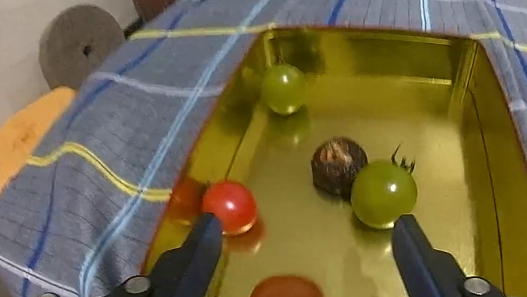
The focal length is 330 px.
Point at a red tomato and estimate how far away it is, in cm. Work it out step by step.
Pixel: (230, 201)
Edge pixels: (211, 185), (251, 227)
Size in pixels = sqrt((251 - 211)^2 + (227 - 185)^2) = 58 px
Real size ≈ 3.2 cm
Distance = focal length * real size / size in pixels = 330 * 3.2 / 58 = 18.2 cm
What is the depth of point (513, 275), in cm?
13.4
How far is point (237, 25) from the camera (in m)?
0.371
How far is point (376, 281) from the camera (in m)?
0.163
